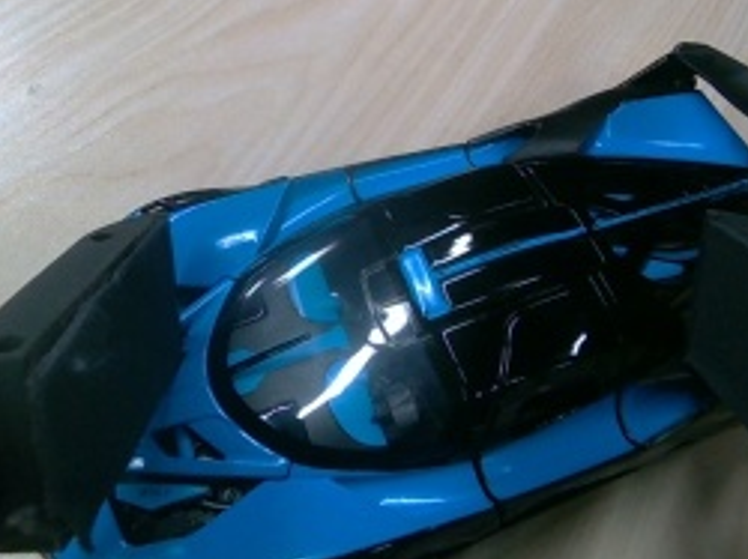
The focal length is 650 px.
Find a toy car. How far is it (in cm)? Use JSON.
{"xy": [435, 297], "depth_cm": 9.4}
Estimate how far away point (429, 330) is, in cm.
9.3
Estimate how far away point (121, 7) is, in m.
0.176
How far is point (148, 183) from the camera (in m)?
0.143
